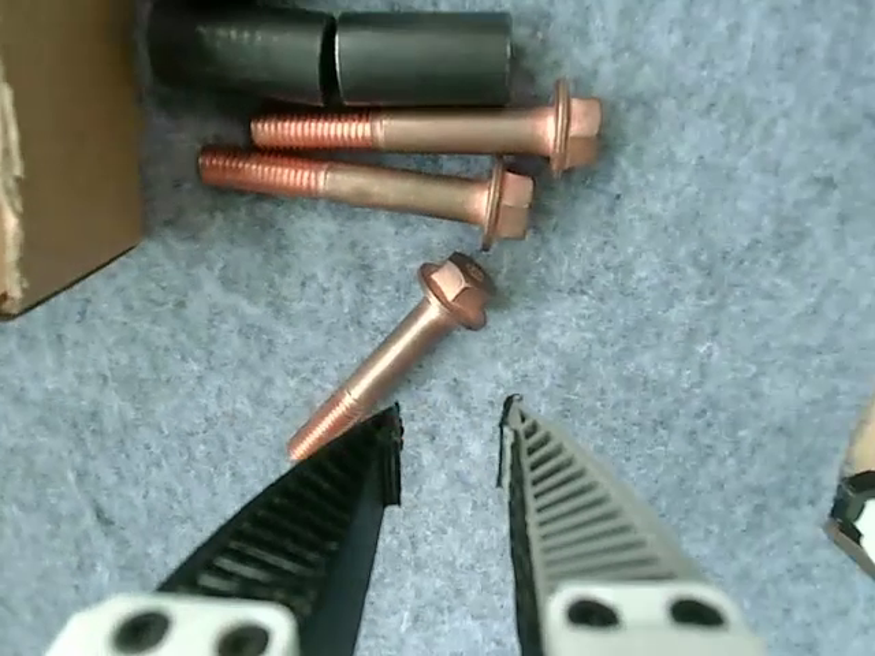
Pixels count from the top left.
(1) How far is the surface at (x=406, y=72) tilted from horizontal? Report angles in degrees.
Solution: 3
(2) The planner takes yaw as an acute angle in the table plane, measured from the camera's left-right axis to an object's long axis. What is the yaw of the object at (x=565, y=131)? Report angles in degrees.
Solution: 7
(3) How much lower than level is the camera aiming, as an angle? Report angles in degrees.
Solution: 66
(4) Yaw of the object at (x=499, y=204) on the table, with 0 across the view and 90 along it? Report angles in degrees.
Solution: 1
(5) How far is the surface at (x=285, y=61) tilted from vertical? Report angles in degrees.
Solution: 82
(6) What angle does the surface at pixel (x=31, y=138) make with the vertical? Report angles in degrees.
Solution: 5
